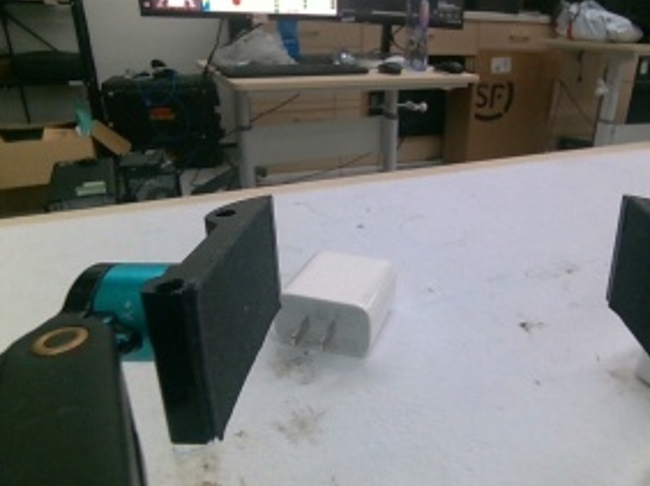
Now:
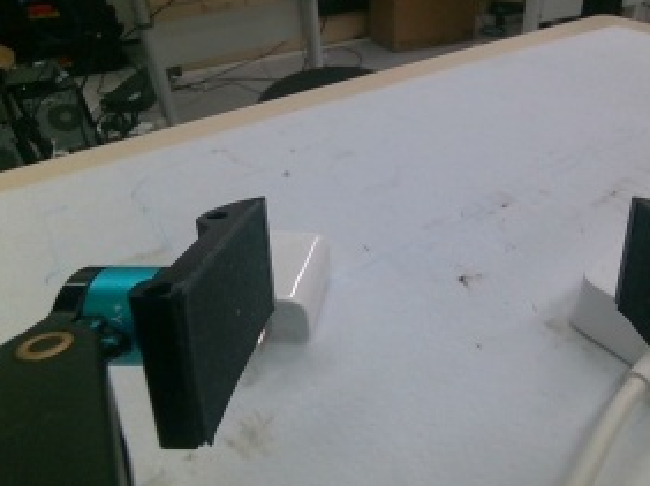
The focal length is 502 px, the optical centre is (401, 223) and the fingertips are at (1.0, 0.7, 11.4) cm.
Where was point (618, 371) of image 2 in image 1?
out of view
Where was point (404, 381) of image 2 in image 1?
[459, 401]
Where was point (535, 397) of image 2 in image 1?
[597, 434]
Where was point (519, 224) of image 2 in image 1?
[584, 288]
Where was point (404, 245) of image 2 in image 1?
[467, 291]
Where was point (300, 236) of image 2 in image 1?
[366, 260]
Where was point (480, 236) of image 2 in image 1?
[544, 293]
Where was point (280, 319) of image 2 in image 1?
[343, 327]
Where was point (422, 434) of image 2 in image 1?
[474, 450]
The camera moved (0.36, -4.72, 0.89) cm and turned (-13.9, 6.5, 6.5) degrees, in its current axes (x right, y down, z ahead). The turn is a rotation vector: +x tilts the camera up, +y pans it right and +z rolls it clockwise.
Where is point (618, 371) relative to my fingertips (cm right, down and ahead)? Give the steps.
Match in image 1: out of view, so can't triangulate
Depth by eye ≈ 21.7 cm
Right of the camera ≈ 9.5 cm
Down from the camera ≈ 6.5 cm
From the fingertips = (right, down, depth) - fingertips = (9.5, 6.5, 21.7) - (1.0, 0.7, 11.4) = (8.5, 5.8, 10.3) cm
Between the fingers? no
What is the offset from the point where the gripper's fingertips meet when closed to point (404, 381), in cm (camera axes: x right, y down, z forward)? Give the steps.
Match in image 1: (459, 401)
Lens distortion: small
Corrected for the turn = (459, 401) rotated by (13.9, -6.5, -6.5) degrees = (412, 268)
Parallax in y = 268 - 381 = -113 px
Pixels from centre = 268 - 223 = 45 px
Depth = (focal length * move down - pixels from centre * move ahead) / parallax = (502 * (-4.72) - 45 * 0.89) / (-113) = (-2369.44 - 40.05) / (-113) = -2409.49 / (-113) = 21.3 cm
Right of the camera = (x - centre x) * depth / focal length = (404 - 401) * 21.3 / 502 = 0.1 cm
Down from the camera = (y - centre y) * depth / focal length = (381 - 223) * 21.3 / 502 = 6.7 cm
From the fingertips = (right, down, depth) - fingertips = (0.1, 6.7, 21.3) - (1.0, 0.7, 11.4) = (-0.9, 6.0, 9.9) cm
Between the fingers? no
